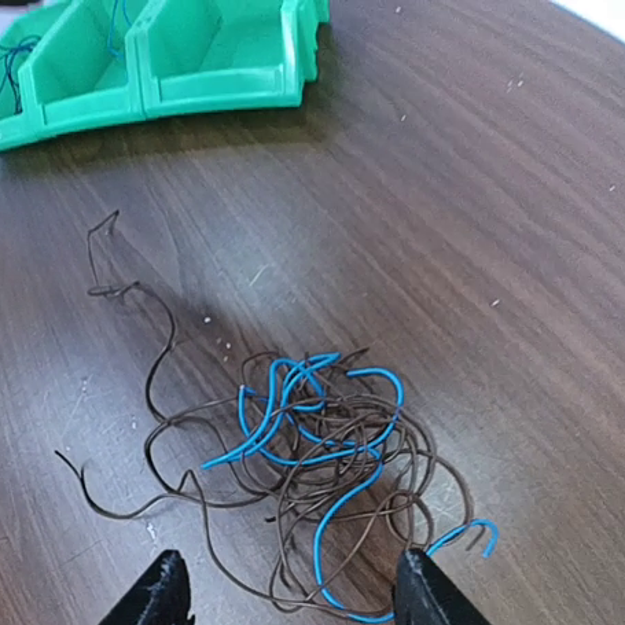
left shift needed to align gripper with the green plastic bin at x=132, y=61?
Yes.
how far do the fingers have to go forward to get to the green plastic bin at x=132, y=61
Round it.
Roughly 0.29 meters.
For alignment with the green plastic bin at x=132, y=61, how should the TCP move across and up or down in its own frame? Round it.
0.12 meters to the left, then 0.15 meters up.
